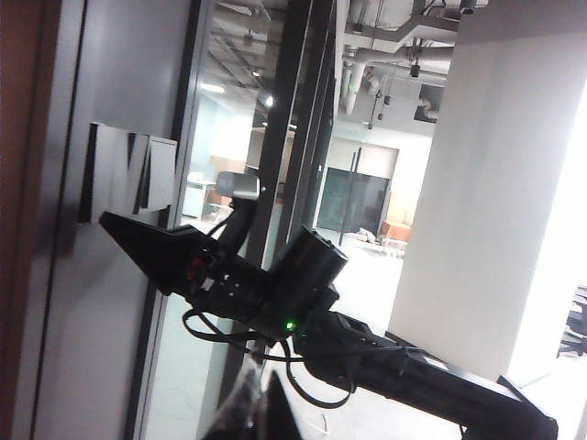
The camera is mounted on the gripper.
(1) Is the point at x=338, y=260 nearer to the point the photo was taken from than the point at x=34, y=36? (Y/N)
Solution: N
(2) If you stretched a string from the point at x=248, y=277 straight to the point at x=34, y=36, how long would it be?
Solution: 9.8 inches
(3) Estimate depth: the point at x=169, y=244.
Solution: 14.5 inches
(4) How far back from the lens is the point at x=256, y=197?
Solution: 15.8 inches
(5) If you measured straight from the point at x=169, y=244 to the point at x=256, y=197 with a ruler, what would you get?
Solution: 3.6 inches
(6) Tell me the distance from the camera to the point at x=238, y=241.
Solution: 15.4 inches
